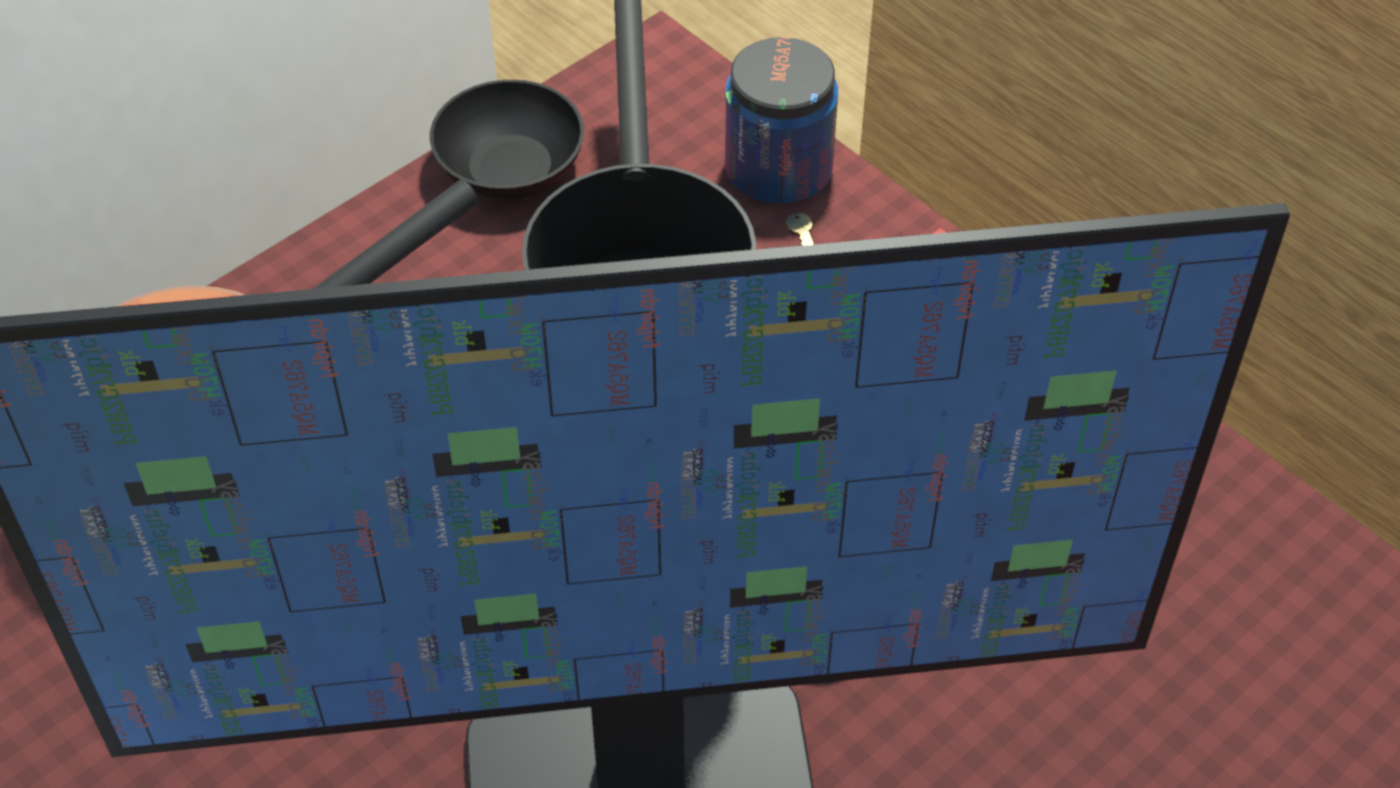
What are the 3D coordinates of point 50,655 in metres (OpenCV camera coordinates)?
(-0.439, 0.177, 1.358)

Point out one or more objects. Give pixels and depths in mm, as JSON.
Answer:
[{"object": "jar", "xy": [780, 120], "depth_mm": 1546}, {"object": "key", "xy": [800, 227], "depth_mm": 1599}]

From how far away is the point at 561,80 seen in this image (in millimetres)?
1708

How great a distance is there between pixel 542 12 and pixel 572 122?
110.0 cm

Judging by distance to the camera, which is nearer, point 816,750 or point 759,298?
point 759,298

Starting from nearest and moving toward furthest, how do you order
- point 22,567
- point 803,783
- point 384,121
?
point 22,567 < point 803,783 < point 384,121

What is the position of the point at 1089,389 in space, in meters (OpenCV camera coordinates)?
(0.191, -0.002, 0.985)

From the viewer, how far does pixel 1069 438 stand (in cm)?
101.6

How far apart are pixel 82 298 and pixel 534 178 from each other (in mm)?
515

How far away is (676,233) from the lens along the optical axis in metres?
1.560

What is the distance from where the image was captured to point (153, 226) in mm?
1888

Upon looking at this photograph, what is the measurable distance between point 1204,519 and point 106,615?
77.1cm

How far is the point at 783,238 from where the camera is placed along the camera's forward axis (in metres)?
1.595

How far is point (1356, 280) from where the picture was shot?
5.649ft

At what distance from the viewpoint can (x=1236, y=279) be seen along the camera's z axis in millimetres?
932

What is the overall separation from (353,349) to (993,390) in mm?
308

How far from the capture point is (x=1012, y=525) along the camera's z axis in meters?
1.072

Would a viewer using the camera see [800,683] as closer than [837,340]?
No
